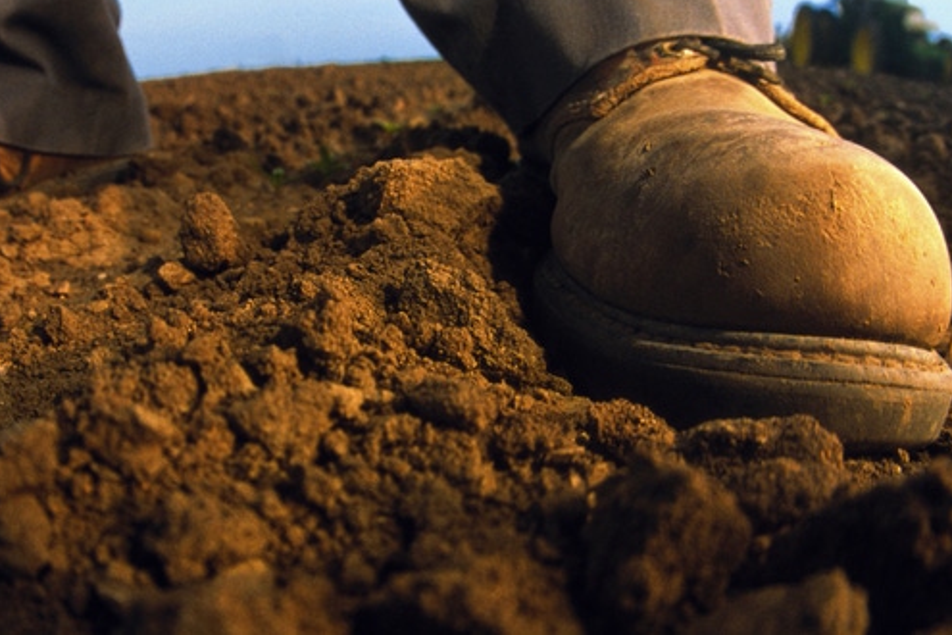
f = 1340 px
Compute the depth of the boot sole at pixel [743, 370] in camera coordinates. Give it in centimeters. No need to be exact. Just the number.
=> 36
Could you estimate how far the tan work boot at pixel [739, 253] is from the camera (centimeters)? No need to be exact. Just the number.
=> 37
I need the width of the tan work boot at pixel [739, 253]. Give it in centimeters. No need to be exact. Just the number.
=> 9
